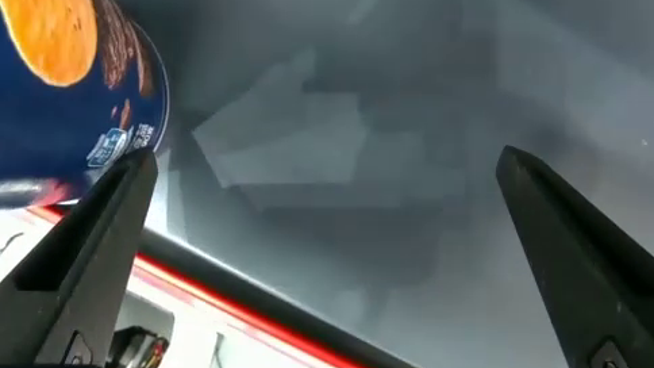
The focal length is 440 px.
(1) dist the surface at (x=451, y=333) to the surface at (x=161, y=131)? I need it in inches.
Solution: 5.0 inches
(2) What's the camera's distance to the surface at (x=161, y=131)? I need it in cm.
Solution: 15.0 centimeters
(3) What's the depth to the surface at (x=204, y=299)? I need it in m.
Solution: 0.156 meters
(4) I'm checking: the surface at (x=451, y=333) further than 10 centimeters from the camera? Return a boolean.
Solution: true
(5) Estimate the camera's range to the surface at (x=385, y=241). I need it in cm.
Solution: 16.5 centimeters
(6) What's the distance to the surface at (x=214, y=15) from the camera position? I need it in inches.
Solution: 6.1 inches
